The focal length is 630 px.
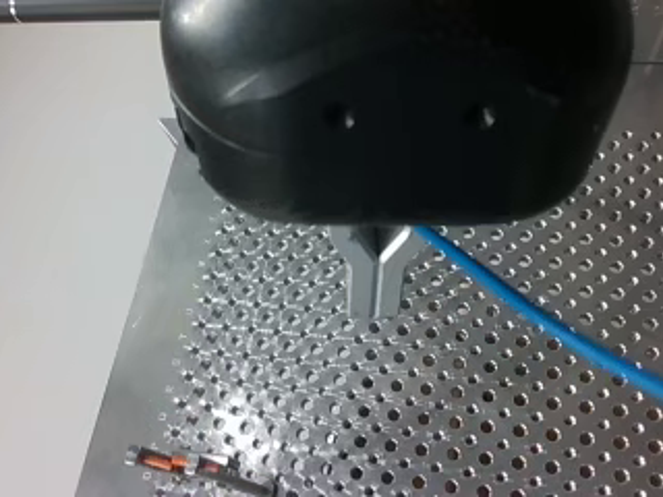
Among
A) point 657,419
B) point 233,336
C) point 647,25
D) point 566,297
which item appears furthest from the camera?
point 647,25

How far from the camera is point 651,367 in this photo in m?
0.41

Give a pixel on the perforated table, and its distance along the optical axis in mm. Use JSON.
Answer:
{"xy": [504, 435], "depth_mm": 404}

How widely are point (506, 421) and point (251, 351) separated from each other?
0.18 m

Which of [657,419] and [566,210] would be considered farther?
[566,210]

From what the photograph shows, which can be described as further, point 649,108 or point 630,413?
point 649,108

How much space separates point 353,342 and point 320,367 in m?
0.03

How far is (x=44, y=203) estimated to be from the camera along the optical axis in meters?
0.57

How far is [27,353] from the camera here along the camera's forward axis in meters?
0.51

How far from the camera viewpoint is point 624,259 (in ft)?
1.45

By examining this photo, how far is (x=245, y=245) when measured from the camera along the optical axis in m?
0.49

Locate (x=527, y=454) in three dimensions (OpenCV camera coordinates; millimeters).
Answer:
(124, 131, 397)

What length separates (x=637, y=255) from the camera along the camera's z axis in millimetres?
442

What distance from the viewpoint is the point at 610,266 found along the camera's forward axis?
442mm

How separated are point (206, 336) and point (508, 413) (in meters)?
0.22

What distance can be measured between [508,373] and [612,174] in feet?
0.56

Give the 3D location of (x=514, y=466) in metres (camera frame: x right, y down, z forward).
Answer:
(0.117, 0.139, 0.400)

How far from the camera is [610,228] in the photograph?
0.45m
